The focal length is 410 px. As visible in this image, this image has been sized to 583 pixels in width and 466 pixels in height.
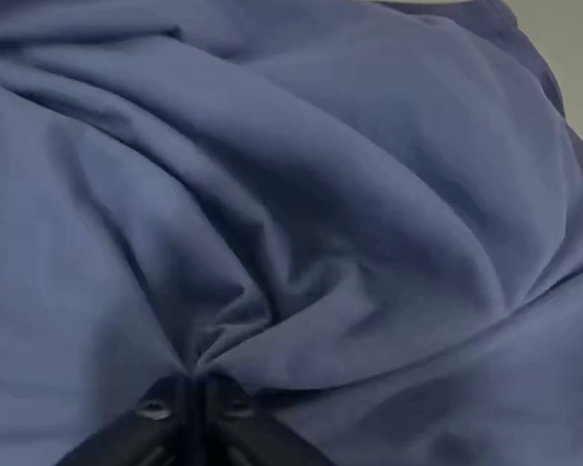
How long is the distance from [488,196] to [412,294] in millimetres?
43

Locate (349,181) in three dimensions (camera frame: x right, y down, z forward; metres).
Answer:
(0.018, -0.015, 0.121)

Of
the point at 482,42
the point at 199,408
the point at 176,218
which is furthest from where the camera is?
the point at 482,42

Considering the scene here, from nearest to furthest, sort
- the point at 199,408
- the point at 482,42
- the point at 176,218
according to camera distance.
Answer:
the point at 199,408 < the point at 176,218 < the point at 482,42

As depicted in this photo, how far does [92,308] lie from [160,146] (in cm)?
5.6

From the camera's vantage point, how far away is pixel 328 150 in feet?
0.397

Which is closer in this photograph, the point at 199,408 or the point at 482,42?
the point at 199,408

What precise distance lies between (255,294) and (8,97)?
0.115 meters

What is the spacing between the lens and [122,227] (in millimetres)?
118

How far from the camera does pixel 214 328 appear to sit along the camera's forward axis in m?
0.118

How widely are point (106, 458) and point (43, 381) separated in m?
0.054

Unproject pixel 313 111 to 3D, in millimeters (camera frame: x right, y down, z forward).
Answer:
(8, -37, 124)

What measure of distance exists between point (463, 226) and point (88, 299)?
0.116 meters

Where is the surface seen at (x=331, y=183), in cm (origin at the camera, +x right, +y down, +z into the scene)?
(1.2, -1.5, 12.3)

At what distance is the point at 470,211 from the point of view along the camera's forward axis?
136 millimetres

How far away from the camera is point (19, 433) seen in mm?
96

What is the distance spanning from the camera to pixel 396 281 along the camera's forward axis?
130 millimetres

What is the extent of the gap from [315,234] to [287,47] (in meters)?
0.073

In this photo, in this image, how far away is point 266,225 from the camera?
0.127 metres

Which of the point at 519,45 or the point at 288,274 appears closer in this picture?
the point at 288,274

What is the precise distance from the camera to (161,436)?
7.7 centimetres

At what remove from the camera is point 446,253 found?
12.3 cm
